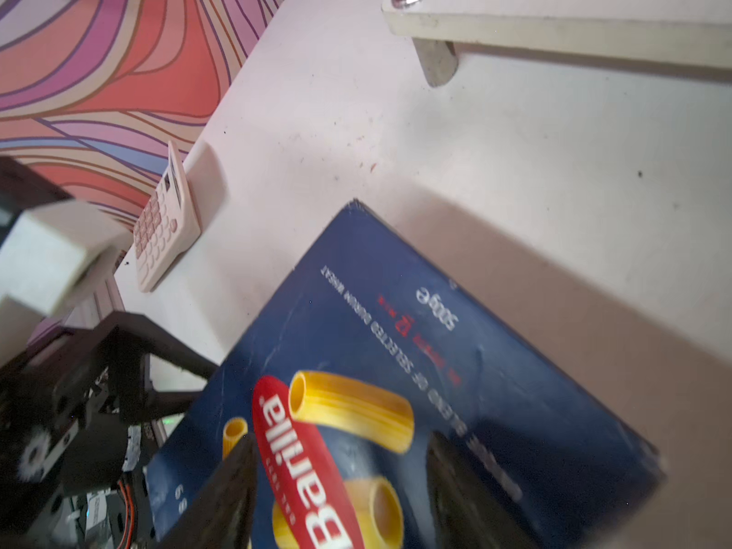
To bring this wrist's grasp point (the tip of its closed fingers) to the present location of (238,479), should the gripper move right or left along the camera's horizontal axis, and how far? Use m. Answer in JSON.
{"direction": "left", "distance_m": 0.021}

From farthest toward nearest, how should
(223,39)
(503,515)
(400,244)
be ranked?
(223,39) > (400,244) > (503,515)

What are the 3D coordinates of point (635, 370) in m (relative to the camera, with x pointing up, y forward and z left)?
(-0.040, 0.147, -0.117)

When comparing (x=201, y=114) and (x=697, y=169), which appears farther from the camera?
(x=201, y=114)

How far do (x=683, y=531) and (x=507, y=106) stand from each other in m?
0.21

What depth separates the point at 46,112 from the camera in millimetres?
346

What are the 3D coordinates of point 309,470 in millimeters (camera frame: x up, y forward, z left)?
(-76, 125, 24)

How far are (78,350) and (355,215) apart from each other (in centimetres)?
14.9

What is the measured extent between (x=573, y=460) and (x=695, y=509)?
0.08m

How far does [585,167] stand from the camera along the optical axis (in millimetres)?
181

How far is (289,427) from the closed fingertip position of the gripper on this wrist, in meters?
0.05

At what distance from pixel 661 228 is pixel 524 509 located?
14.1 cm

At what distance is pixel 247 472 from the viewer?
8.1cm

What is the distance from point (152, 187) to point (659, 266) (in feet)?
1.91

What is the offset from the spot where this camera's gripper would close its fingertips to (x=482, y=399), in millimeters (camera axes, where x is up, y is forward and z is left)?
(12, 11, -48)

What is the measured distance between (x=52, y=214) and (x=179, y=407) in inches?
5.50

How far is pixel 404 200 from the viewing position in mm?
228

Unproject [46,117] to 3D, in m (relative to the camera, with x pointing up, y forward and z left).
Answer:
(0.185, 0.348, 0.402)

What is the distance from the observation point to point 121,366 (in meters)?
0.17

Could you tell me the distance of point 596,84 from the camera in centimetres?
19.2

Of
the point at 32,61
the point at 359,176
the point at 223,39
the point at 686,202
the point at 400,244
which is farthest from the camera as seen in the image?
the point at 223,39

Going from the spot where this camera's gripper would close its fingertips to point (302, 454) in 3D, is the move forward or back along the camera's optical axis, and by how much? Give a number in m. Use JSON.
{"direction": "forward", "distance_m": 0.035}

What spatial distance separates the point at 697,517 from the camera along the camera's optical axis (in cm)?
12.8

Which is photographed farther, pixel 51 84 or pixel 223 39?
pixel 223 39

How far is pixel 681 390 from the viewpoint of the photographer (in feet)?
0.46

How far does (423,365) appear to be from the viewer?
116 millimetres

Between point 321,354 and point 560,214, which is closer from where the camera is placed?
point 321,354
